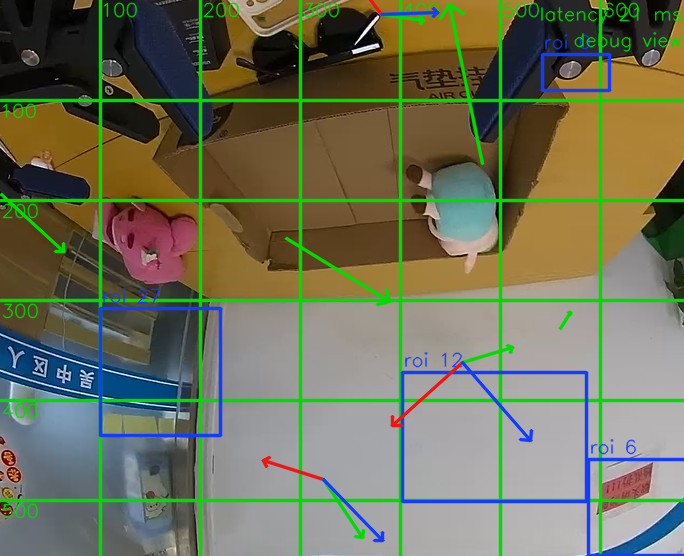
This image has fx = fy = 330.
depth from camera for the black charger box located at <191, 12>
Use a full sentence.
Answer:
The camera is separated from the black charger box located at <191, 12> by 18.8 cm.
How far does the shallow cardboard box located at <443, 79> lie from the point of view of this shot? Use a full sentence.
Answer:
In this image, the depth of the shallow cardboard box located at <443, 79> is roughly 24.3 cm.
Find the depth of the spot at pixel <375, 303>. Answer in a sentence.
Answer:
The camera's distance to the spot at pixel <375, 303> comes out to 103.5 cm.
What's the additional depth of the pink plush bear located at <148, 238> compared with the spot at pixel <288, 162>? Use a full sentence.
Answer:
The distance from the camera to the pink plush bear located at <148, 238> minus the distance to the spot at pixel <288, 162> comes out to 8.8 cm.
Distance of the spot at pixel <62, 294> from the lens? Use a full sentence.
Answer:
In camera coordinates, the spot at pixel <62, 294> has a depth of 62.8 cm.
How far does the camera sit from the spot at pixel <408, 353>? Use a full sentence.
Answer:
In camera coordinates, the spot at pixel <408, 353> has a depth of 95.5 cm.
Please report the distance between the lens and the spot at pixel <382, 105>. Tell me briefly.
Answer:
The depth of the spot at pixel <382, 105> is 24.5 cm.
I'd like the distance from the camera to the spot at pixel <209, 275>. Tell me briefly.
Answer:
The depth of the spot at pixel <209, 275> is 92.5 cm.
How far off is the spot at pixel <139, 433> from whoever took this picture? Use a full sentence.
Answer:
The camera sees the spot at pixel <139, 433> at a depth of 83.3 cm.
